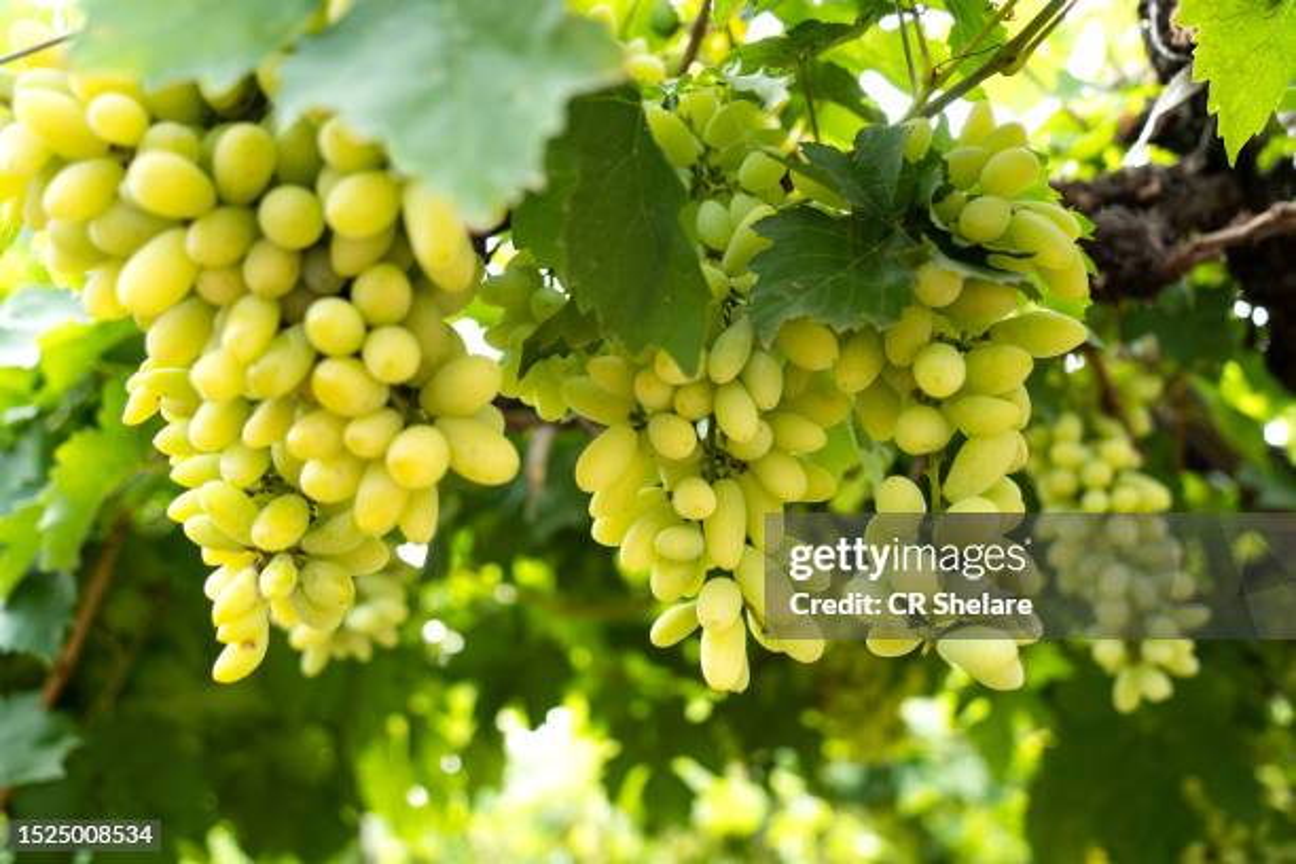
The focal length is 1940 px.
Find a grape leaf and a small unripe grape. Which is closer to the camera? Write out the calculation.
Grape leaf: pixel (619, 229), depth ≈ 51.7 cm
Small unripe grape: pixel (170, 185), depth ≈ 44.9 cm
Depths: 44.9 < 51.7
Answer: small unripe grape
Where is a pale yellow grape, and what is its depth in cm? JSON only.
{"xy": [58, 123], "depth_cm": 46.3}
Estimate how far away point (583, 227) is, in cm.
51.5
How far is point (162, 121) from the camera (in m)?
0.47
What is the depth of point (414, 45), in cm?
40.9
